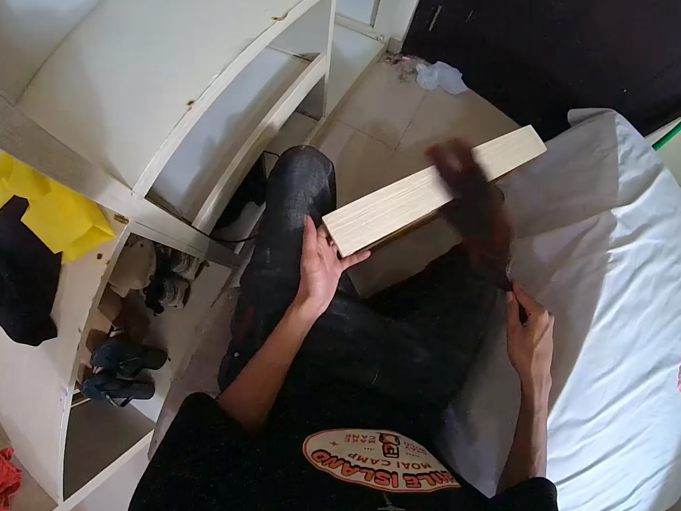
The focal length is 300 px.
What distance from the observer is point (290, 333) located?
374 millimetres

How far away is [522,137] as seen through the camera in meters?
0.466

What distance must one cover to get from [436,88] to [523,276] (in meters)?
0.832

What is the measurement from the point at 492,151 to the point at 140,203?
1.745 ft

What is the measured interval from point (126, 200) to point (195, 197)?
0.266 m

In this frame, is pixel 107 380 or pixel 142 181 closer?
pixel 142 181

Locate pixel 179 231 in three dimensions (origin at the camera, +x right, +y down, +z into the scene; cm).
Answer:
(-25.5, -3.7, 42.9)

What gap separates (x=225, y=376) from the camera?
1.366 ft

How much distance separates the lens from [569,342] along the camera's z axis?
371 millimetres

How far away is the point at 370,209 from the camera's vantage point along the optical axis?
41.9 centimetres

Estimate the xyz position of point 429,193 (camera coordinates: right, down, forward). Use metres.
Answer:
(0.130, -0.091, 0.426)

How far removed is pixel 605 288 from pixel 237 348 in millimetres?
607

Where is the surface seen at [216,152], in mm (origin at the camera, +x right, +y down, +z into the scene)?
(-250, -204, 544)

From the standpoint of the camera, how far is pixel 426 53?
1.007 metres

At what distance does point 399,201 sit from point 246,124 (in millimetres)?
362

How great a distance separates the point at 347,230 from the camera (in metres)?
0.414

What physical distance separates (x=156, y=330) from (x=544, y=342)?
2.899 ft

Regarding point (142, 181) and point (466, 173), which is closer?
point (142, 181)

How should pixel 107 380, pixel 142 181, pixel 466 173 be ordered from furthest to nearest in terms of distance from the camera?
pixel 107 380 > pixel 466 173 > pixel 142 181

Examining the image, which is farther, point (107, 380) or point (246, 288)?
point (107, 380)

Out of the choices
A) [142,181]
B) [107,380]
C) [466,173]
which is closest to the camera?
[142,181]

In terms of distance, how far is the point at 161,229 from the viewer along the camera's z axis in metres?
0.380

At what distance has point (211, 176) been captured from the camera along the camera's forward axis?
1.794 feet
